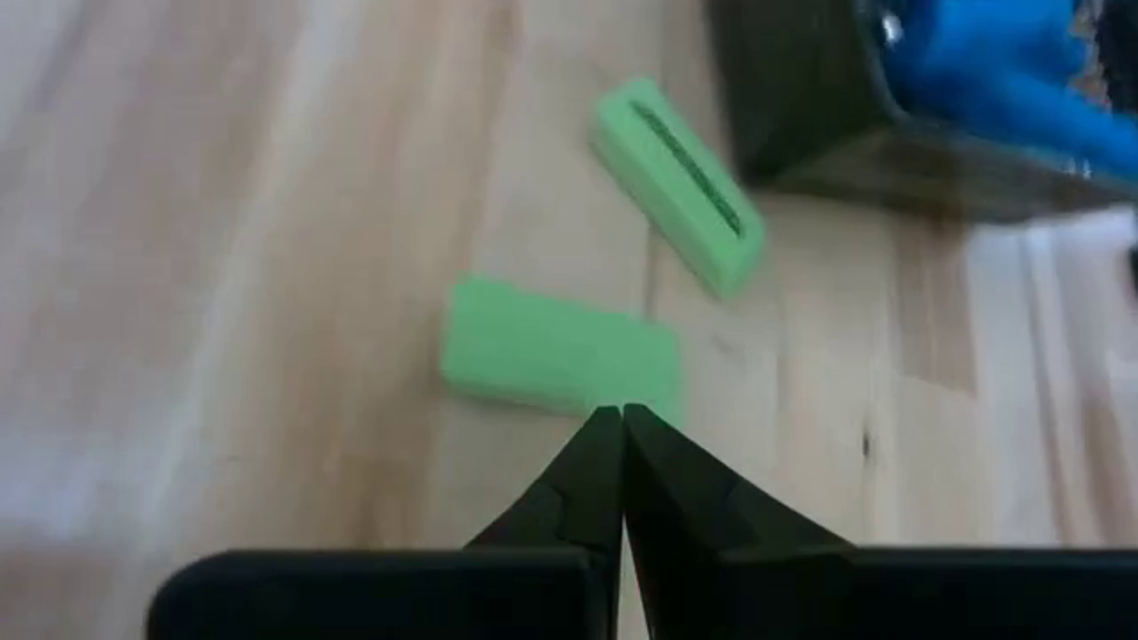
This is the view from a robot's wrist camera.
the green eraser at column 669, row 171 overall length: 58 mm
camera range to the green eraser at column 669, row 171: 143 mm
